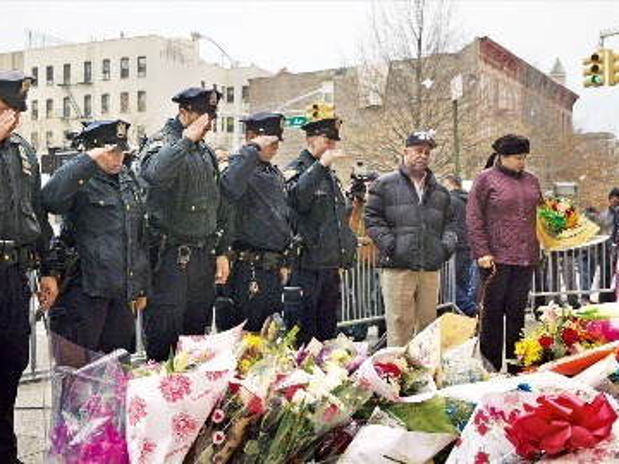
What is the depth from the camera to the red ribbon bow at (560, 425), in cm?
276.0
